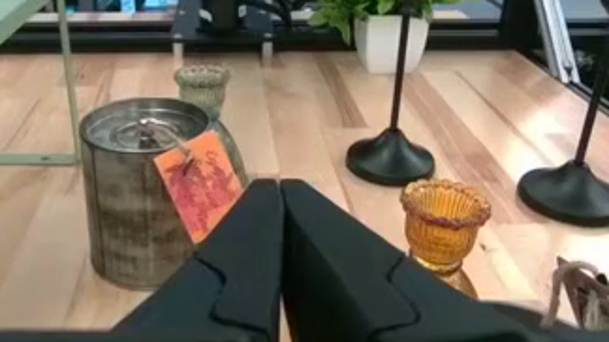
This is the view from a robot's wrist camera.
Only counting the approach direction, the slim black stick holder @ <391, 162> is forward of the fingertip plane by 333 mm.
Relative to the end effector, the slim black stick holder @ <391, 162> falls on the right.
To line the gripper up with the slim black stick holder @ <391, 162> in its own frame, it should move 117 mm to the right and 147 mm down.
